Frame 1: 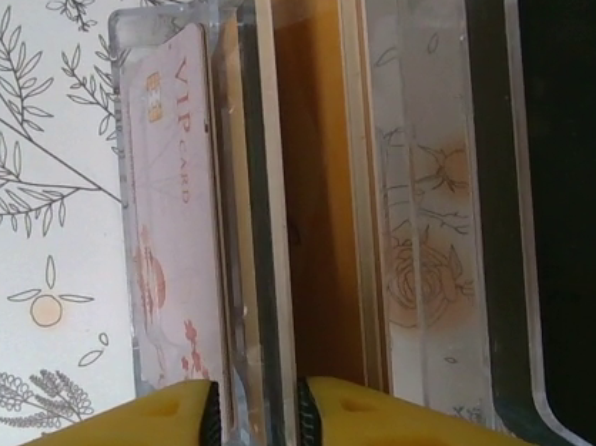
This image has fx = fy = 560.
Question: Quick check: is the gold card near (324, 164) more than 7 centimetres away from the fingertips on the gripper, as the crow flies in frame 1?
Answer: No

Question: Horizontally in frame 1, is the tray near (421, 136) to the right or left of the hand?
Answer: Right

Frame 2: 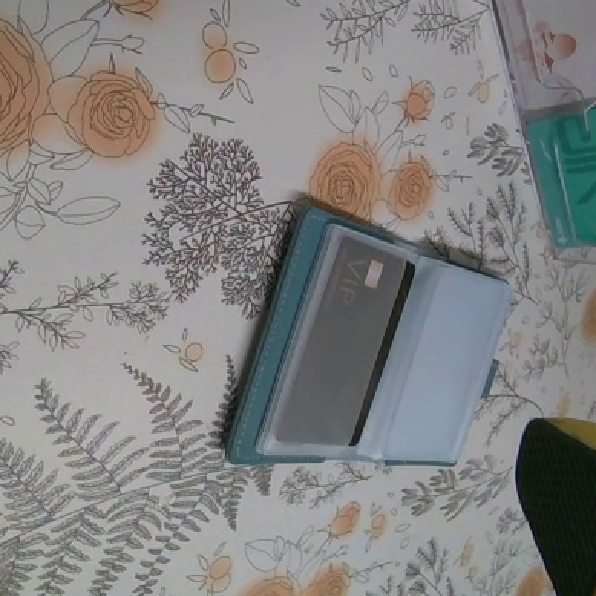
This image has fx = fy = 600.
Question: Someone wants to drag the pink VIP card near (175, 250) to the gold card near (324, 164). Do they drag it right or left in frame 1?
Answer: Right

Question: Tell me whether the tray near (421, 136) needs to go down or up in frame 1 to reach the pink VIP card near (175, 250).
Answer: Down

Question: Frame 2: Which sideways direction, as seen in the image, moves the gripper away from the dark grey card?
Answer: Left

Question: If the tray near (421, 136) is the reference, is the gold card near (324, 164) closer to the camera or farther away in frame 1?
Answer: Closer

